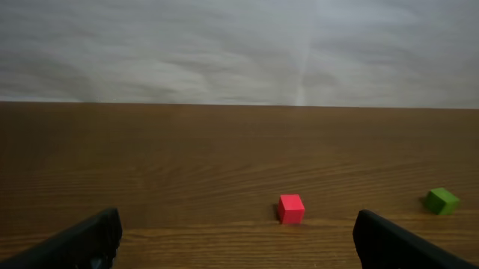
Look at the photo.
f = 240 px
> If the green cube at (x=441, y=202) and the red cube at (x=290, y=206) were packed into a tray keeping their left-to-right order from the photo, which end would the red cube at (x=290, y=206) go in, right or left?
left
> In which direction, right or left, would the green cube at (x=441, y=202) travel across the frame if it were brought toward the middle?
left
